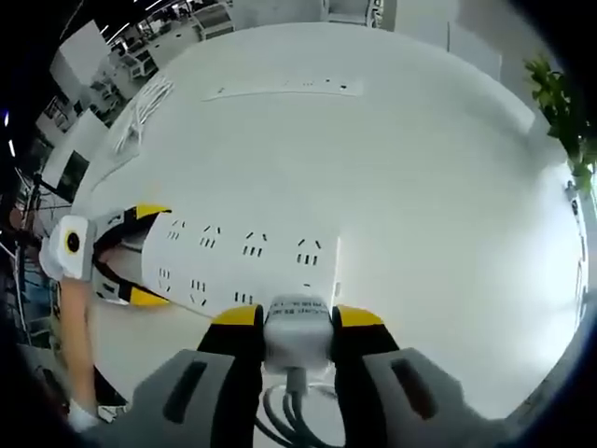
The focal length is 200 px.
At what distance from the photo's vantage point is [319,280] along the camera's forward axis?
14.5 centimetres

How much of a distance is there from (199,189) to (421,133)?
1.039ft

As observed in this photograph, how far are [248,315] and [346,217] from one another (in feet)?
0.448

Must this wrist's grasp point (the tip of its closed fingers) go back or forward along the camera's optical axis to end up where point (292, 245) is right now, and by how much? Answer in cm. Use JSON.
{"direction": "forward", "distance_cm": 3.3}

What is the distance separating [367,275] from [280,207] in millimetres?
112

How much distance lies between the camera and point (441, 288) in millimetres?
159

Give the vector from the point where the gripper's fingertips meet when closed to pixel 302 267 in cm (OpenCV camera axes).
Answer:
(-0.8, -2.0, 2.3)

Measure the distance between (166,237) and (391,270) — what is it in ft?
0.748

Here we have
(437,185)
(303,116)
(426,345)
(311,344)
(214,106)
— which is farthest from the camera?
(214,106)

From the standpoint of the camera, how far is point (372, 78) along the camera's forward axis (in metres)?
0.279

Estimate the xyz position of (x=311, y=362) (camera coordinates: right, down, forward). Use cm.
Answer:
(0.7, 7.4, 8.4)

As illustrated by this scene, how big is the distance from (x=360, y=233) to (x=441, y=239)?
99mm

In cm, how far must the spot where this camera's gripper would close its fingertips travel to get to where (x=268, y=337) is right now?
5.3

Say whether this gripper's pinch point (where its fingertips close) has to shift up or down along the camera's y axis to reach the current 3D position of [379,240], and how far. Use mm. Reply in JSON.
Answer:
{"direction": "up", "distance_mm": 37}

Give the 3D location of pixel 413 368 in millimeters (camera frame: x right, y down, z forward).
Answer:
(41, 53, 46)

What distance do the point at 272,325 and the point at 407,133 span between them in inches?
11.05

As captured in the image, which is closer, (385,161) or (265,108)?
(385,161)

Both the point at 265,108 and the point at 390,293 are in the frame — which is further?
the point at 265,108

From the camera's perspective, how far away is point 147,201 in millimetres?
227

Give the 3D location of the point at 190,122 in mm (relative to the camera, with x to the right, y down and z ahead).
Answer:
(-187, -172, 273)

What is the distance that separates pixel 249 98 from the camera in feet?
0.905

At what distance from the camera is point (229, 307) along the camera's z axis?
0.475 ft

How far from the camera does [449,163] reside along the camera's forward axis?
208 mm

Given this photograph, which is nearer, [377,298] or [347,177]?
[377,298]

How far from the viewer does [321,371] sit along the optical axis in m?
0.085

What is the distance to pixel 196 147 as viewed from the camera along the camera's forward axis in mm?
248

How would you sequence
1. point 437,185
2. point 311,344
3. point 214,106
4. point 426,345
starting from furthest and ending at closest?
point 214,106 > point 437,185 > point 426,345 > point 311,344
